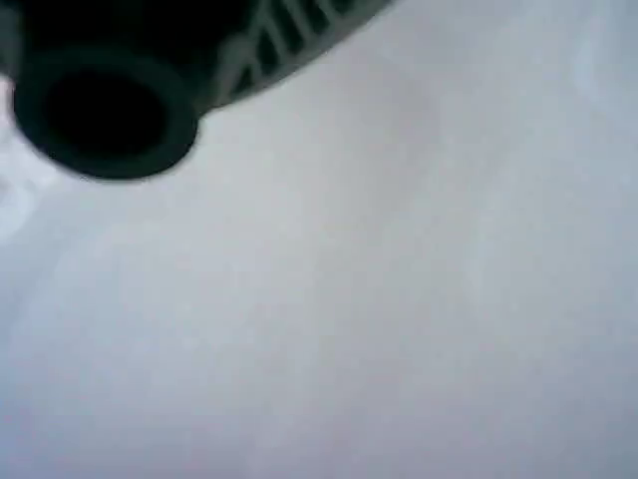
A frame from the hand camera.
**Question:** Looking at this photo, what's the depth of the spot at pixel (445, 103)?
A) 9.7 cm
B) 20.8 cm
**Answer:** B

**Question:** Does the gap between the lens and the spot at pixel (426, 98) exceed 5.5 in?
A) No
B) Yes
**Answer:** B

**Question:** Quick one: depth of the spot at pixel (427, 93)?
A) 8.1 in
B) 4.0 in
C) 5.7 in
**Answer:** A

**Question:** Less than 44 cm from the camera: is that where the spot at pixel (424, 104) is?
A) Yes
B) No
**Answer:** A

